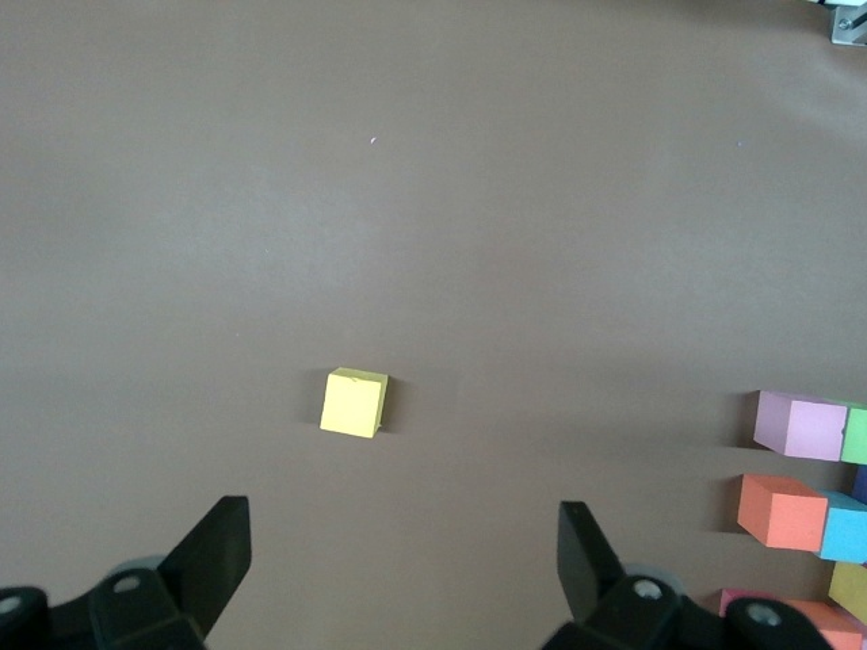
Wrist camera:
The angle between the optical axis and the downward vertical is 4°.
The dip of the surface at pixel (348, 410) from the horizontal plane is 1°.
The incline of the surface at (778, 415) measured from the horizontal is 87°.
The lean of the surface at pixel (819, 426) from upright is 89°.
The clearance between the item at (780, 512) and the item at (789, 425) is 3.7 centimeters.
